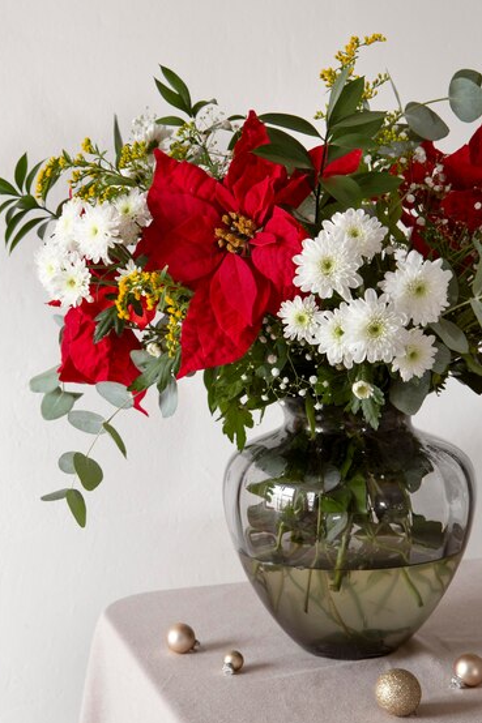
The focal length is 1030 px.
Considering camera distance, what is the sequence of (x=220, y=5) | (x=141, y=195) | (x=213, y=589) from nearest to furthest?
(x=141, y=195), (x=213, y=589), (x=220, y=5)

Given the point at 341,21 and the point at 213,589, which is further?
the point at 341,21

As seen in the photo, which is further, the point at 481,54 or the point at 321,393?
the point at 481,54

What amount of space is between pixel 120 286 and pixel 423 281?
0.72 ft

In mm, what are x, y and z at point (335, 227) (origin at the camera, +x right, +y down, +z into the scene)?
(65, -93, 714)

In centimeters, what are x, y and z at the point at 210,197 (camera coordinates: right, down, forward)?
(-2, -12, 77)

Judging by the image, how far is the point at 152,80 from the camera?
140cm

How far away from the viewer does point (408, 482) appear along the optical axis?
85cm

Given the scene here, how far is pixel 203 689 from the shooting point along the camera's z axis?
88 centimetres

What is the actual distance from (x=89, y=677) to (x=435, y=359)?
531 mm

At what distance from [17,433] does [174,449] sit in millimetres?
221

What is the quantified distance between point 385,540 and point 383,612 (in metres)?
0.07

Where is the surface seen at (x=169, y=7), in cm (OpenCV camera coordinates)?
(-10, -49, 141)

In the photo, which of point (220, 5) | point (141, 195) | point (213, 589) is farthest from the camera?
point (220, 5)

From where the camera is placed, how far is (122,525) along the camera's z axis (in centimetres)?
146

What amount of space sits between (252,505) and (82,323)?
0.21 m

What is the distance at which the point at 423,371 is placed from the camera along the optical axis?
764 millimetres

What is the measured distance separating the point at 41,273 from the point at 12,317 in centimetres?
58

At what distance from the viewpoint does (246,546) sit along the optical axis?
0.90 meters

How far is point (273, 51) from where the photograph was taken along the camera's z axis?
1.44 m

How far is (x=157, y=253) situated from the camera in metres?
0.77

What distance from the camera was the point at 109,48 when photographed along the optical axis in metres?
1.39

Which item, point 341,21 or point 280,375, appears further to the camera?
point 341,21
